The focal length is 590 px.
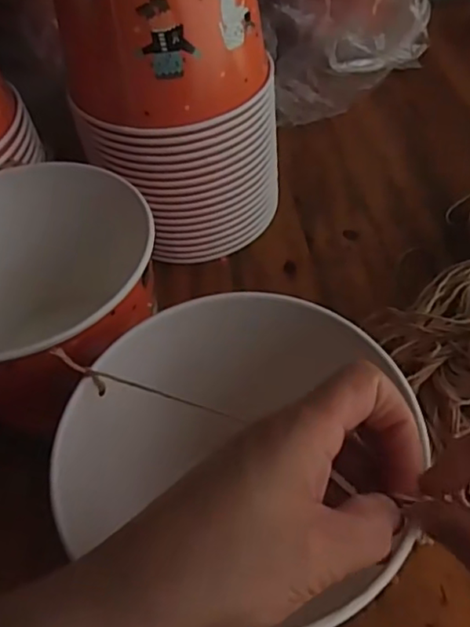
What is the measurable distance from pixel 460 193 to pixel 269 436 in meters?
0.41

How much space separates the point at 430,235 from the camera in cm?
51.0

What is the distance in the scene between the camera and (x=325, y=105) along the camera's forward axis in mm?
633

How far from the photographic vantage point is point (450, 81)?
2.125ft

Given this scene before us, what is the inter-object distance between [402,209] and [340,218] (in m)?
0.06

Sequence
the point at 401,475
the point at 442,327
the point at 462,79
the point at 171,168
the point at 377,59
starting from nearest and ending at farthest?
the point at 401,475 → the point at 442,327 → the point at 171,168 → the point at 377,59 → the point at 462,79

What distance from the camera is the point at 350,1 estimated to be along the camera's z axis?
59.6cm

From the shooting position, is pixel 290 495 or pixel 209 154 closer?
pixel 290 495

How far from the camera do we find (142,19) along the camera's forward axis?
0.36 metres

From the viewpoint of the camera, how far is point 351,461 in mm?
258

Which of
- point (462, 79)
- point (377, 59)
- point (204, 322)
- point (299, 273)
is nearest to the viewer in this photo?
point (204, 322)

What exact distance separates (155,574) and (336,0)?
59.0cm

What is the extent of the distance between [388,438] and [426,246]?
1.014 feet

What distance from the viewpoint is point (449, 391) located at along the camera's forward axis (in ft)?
1.16

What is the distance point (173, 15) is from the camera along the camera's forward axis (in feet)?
1.19

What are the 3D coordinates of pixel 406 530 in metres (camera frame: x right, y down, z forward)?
(0.068, 0.085, 0.239)

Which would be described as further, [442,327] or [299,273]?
[299,273]

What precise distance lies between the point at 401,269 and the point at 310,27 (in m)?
0.30

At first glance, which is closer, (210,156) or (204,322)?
(204,322)

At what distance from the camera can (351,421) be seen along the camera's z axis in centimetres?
22.0

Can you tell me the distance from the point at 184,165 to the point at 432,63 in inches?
15.19

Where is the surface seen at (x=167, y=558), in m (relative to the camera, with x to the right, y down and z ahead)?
(-0.020, 0.072, 0.182)

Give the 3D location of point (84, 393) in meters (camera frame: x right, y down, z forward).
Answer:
(-0.073, 0.039, 0.295)
